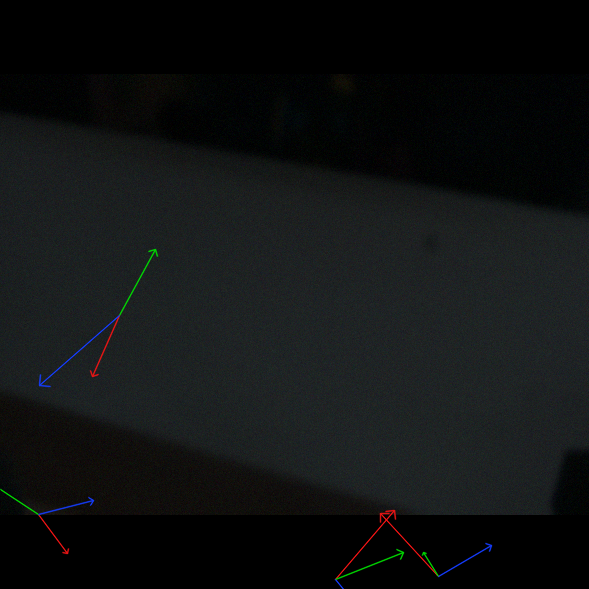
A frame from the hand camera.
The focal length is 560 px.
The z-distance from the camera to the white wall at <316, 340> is 27.3 inches.
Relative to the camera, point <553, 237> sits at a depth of 24.1 inches.
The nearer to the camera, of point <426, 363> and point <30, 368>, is point <426, 363>.
